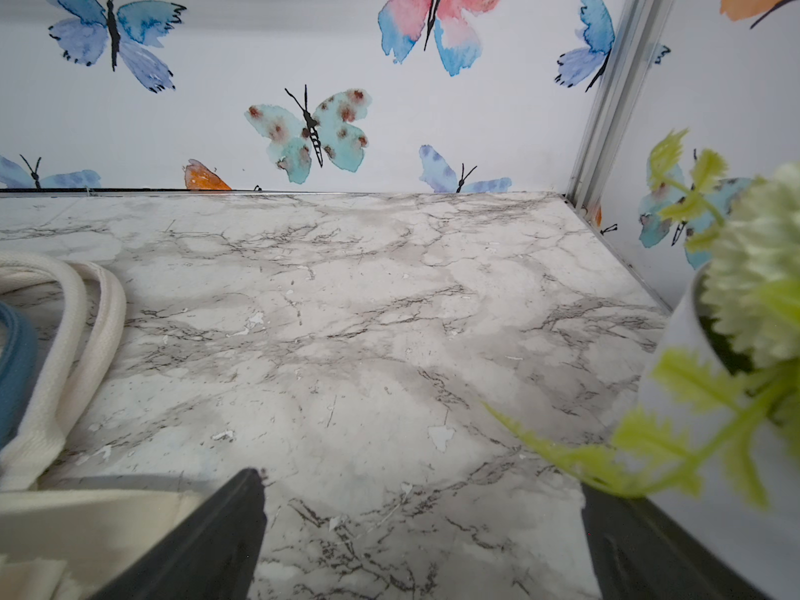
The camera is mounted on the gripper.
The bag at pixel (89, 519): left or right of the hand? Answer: Left for the bag at pixel (89, 519).
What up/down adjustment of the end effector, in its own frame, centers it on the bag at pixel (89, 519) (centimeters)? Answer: Go 5.9 cm down.
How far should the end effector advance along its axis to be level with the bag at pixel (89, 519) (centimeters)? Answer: Looks like 2.8 cm.
